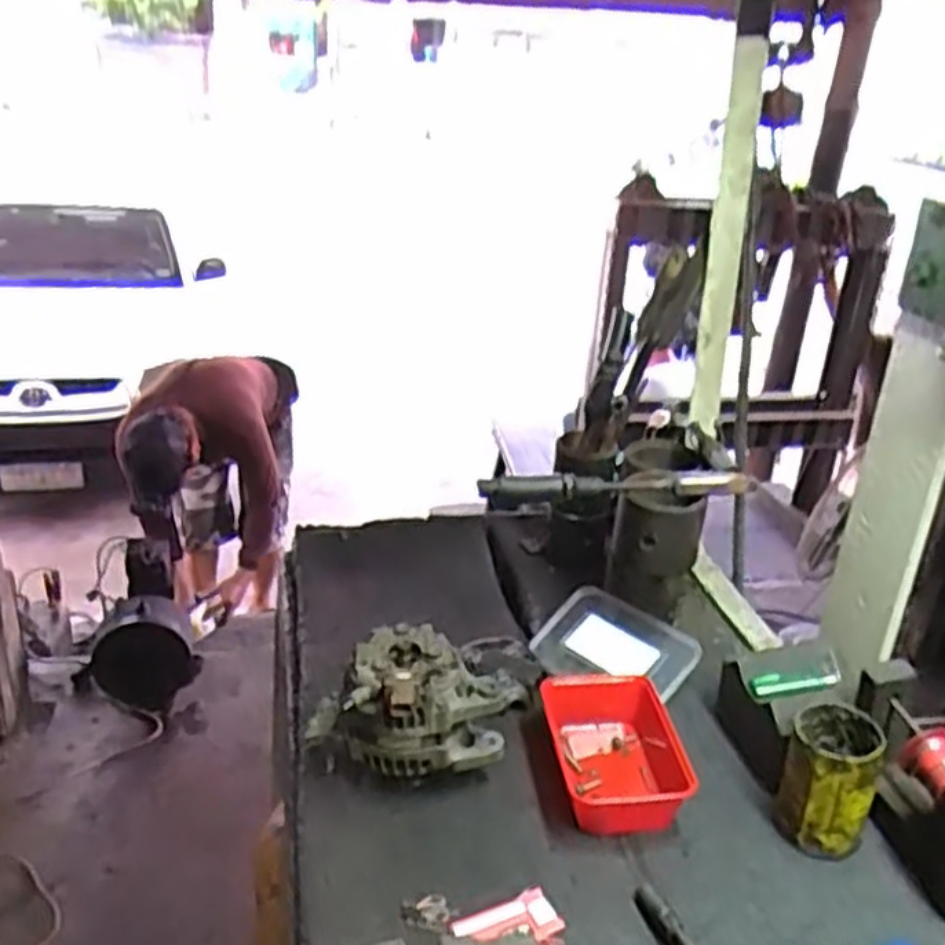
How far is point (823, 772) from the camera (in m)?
0.79
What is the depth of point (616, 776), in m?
0.87
